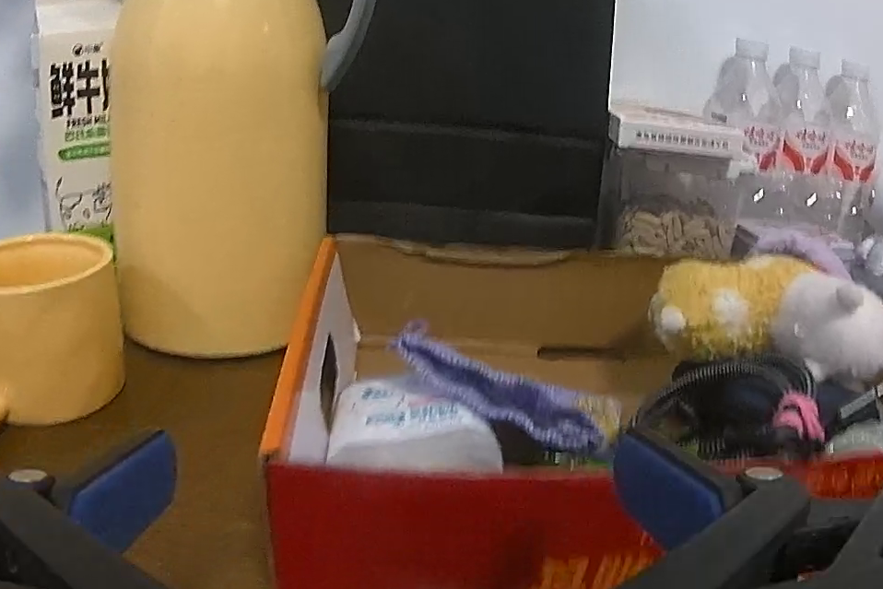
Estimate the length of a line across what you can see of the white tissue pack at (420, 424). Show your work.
Physical span ≈ 6.5 cm
Edges: (332, 419), (492, 429)
Span in the image = sqrt((492 - 332)^2 + (429 - 419)^2) = 160 px
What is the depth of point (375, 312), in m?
0.423
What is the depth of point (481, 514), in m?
0.198
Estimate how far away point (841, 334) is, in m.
0.270
